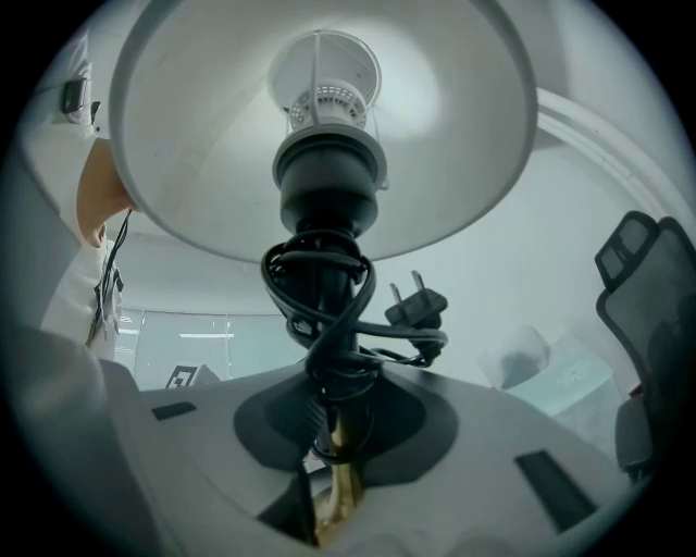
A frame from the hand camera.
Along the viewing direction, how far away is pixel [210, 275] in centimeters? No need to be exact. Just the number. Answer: 193
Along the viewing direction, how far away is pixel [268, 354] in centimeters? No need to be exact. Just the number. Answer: 193
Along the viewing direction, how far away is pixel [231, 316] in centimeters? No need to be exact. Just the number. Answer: 186
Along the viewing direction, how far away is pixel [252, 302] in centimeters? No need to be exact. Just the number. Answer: 212
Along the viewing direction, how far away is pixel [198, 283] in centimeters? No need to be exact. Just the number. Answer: 179
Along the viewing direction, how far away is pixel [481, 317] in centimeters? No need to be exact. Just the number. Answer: 95
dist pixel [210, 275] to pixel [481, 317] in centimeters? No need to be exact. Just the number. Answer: 307
